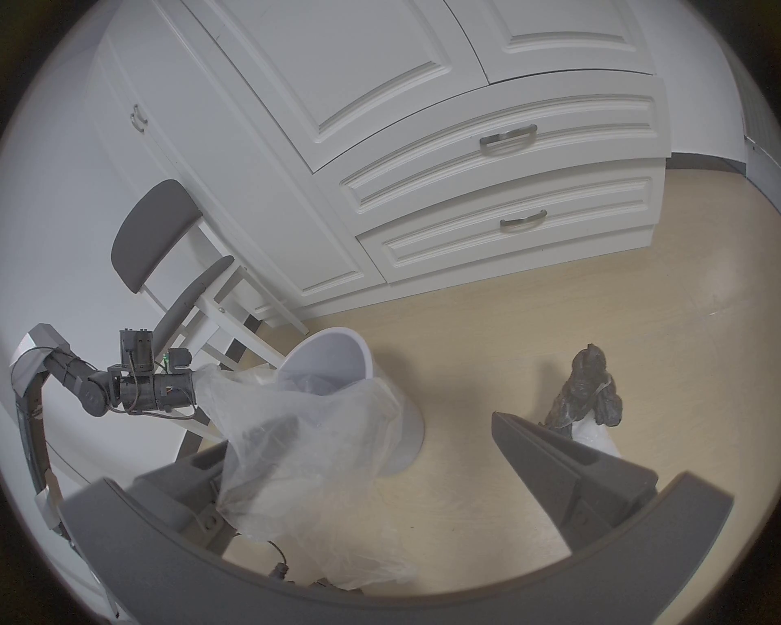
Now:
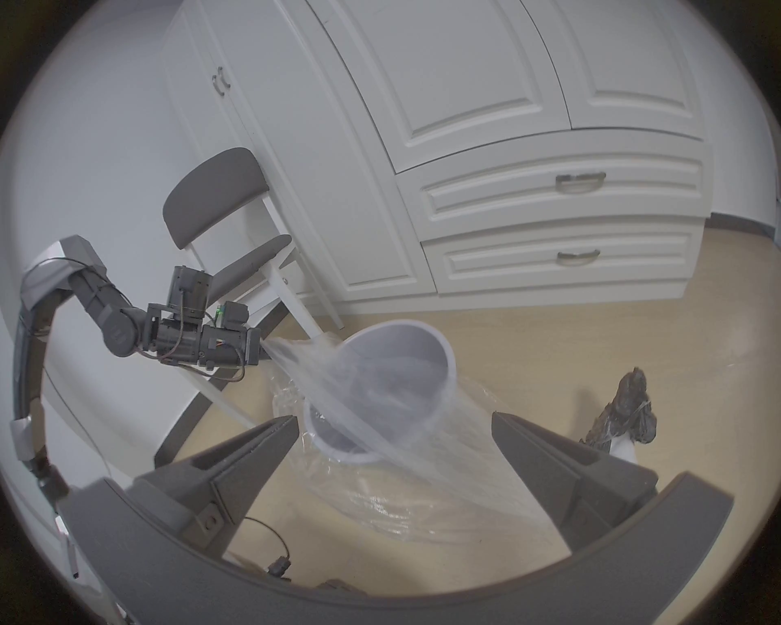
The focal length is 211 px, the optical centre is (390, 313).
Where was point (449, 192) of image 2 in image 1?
[369, 181]
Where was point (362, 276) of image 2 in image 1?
[311, 280]
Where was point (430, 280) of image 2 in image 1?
[376, 271]
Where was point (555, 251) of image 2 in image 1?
[497, 220]
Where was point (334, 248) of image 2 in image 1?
[278, 258]
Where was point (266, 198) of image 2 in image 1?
[202, 223]
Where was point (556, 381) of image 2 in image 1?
[517, 357]
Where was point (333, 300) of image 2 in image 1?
[293, 308]
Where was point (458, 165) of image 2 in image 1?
[372, 150]
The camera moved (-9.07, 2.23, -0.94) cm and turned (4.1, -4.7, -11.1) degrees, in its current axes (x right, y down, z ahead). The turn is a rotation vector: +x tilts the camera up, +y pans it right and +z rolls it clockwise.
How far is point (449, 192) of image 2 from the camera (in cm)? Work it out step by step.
Same point in image 1: (369, 181)
Lens distortion: too large to triangulate
Depth by eye ≈ 42.3 cm
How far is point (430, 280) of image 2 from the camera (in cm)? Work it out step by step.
Same point in image 1: (376, 271)
Lens distortion: small
Corrected for the turn = (376, 271) rotated by (-4.1, 4.7, 11.1) degrees = (400, 286)
Shift in x = 400 − 430 = -30 px
Pixels from centre = 400 − 390 = 10 px
Depth = (focal length × move right − pixels from centre × move ahead) / shift = (211 × (-9.07) − 10 × (-0.94)) / (-30) = (-1913.77 − (-9.4)) / (-30) = -1904.37 / (-30) = 63.5 cm
